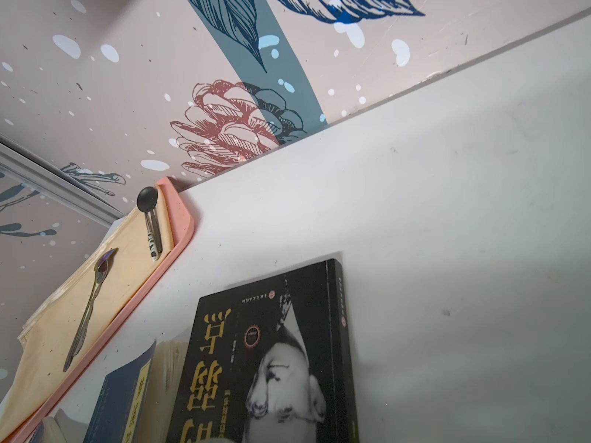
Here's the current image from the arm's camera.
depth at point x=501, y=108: 7.3 inches.
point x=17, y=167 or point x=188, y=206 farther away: Point x=17, y=167.
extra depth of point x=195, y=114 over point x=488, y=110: 6.1 inches.
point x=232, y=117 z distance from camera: 13.3 inches.
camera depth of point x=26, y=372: 13.4 inches.
